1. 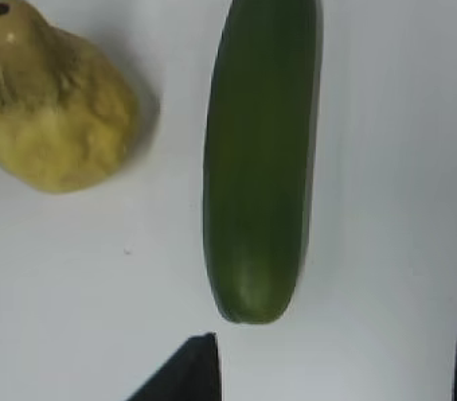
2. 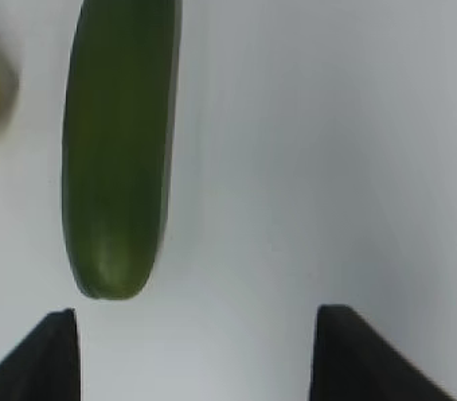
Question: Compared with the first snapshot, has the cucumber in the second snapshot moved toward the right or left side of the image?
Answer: Left

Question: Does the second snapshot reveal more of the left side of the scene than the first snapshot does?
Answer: No

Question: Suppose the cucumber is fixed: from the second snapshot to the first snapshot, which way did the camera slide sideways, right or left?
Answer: Left

